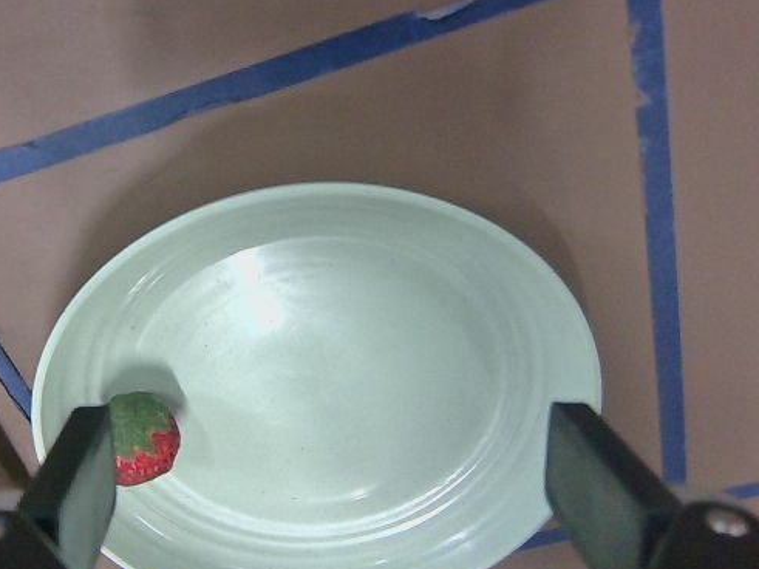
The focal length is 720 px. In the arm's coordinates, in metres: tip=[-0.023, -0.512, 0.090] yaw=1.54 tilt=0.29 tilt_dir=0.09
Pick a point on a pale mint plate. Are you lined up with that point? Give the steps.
Pale mint plate: pixel (362, 353)
Where the gripper would land: (307, 245)
Error right in the image: about 0.020 m
Error up in the image: about -0.048 m
Image right, in the arm's axes = (cos(yaw), sin(yaw)) = (cos(1.54), sin(1.54)) = (0.031, 1.000)
Image up, in the arm's axes = (-sin(yaw), cos(yaw)) = (-1.000, 0.031)
Move = error right * image right + error up * image up = 0.020 * (0.031, 1.000) + (-0.048) * (-1.000, 0.031) = (0.049, 0.019) m
Goal = tip + move = (-0.023, -0.512) + (0.049, 0.019) = (0.026, -0.493) m
Distance to move = sqrt(0.049^2 + 0.019^2) = 0.053 m
Lined up (within 0.02 m)? 0.053 >= 0.02, so no
